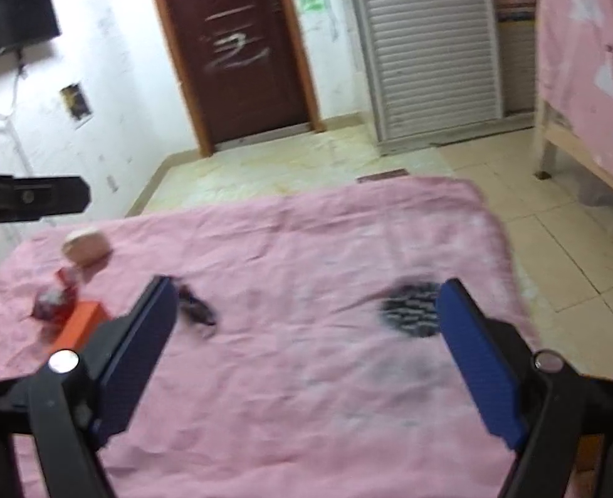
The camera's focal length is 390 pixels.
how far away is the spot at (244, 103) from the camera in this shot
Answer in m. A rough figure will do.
That's 2.6 metres.
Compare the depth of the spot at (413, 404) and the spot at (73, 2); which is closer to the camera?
The spot at (413, 404) is closest.
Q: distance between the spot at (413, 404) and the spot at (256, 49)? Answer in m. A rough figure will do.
It comes to 2.6 metres.
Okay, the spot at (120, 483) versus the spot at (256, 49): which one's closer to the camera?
It looks like the spot at (120, 483) is nearer.
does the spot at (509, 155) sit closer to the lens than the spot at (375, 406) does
No.
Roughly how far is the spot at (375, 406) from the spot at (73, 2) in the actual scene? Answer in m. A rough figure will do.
Roughly 2.4 metres.
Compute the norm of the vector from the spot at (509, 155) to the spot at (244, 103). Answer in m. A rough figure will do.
That's roughly 1.8 metres.
